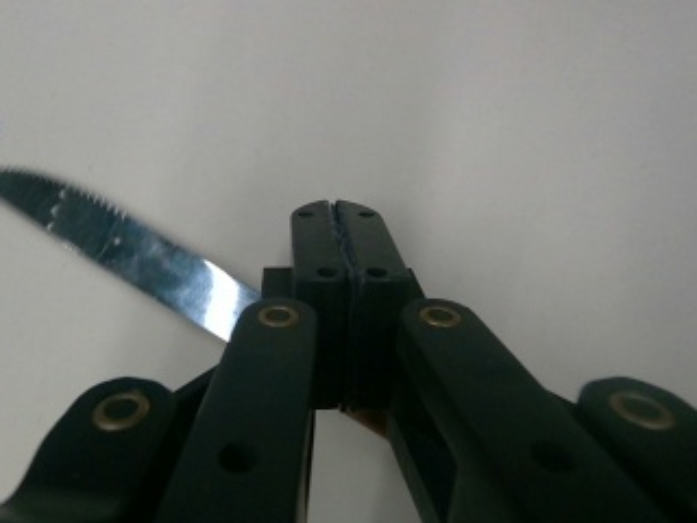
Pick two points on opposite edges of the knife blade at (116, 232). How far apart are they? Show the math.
Real size: about 1.5 cm
Opposite edges: (98, 263), (127, 214)
Apparent size = sqrt((127 - 98)^2 + (263 - 214)^2) = 57 px
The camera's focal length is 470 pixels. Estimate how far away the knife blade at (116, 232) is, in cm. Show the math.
Distance = focal length * real size / apparent size = 470 * 1.5 / 57 = 12.4 cm
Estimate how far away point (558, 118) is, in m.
0.108
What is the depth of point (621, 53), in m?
0.107
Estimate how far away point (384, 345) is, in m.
0.084
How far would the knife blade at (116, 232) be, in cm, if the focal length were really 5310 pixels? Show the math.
Distance = focal length * real size / apparent size = 5310 * 1.5 / 57 = 139.7 cm
